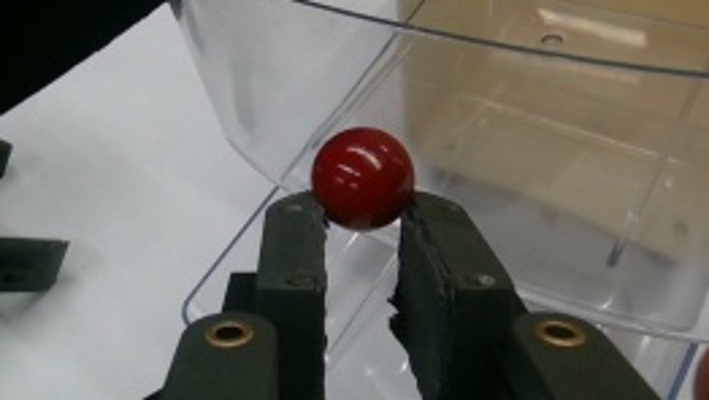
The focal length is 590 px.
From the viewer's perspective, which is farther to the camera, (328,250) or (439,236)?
(328,250)

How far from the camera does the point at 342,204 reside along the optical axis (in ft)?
0.350

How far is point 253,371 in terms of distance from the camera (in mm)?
63

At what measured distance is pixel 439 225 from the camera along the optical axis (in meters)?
0.094

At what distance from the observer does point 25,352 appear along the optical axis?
0.780 feet

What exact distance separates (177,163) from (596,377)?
0.272m

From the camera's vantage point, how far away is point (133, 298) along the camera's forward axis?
250 mm

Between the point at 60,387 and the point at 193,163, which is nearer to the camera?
the point at 60,387

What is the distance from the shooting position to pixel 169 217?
28.0cm

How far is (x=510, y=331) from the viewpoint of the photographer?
7.5cm

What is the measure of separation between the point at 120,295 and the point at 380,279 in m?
0.114

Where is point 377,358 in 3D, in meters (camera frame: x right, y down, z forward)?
(0.008, 0.059, 0.219)

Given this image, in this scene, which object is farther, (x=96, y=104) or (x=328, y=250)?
(x=96, y=104)

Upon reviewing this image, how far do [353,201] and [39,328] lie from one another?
0.203m

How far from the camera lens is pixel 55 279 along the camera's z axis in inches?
9.99

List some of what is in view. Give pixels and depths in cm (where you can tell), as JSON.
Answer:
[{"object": "red ball", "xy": [363, 177], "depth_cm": 10.4}, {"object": "clear tray", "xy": [282, 85]}]

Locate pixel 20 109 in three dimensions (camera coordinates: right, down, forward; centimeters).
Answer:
(-21.2, -5.8, 35.7)

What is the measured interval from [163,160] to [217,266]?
0.273 feet
